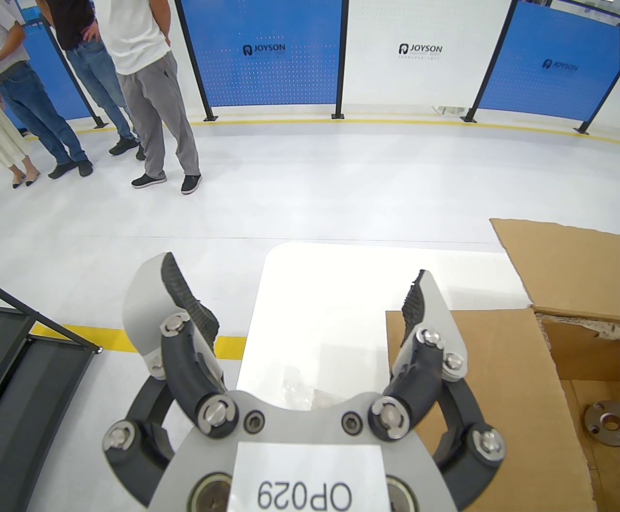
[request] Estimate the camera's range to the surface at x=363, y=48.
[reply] Around 2.044 m.
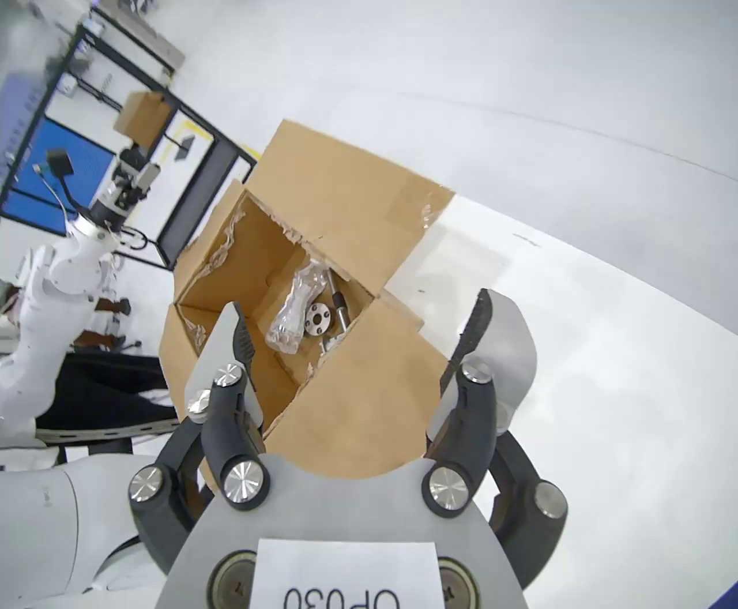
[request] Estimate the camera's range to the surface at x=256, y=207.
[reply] Around 0.452 m.
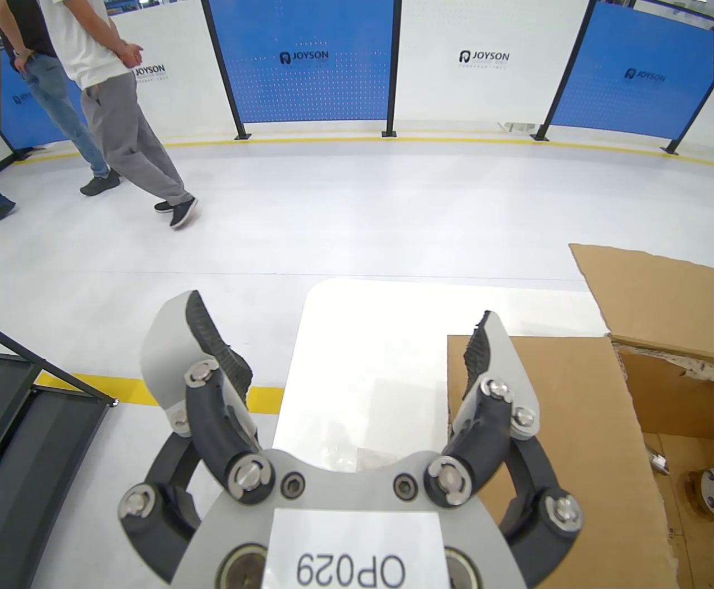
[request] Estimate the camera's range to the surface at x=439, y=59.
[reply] Around 2.050 m.
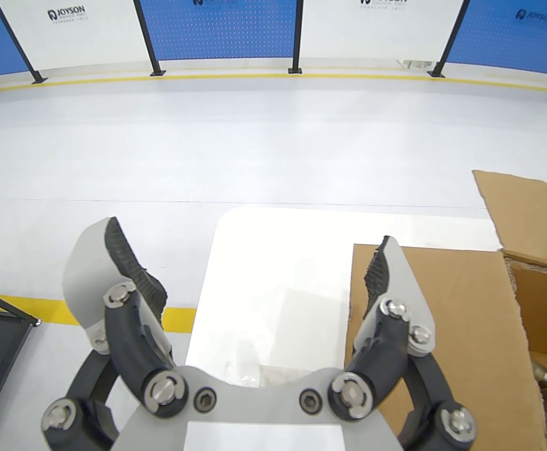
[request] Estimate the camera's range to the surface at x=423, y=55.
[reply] Around 2.434 m.
